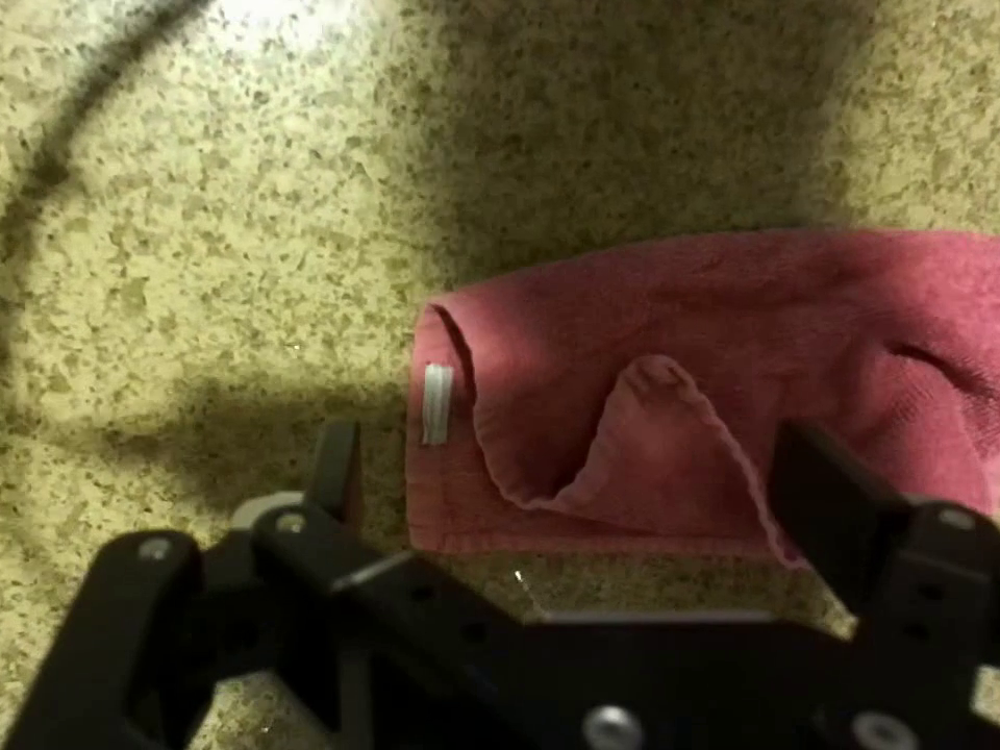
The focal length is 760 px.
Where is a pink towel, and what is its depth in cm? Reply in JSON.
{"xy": [630, 357], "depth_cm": 27.6}
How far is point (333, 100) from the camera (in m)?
0.245
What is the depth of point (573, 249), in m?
0.270
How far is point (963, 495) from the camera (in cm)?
28.5
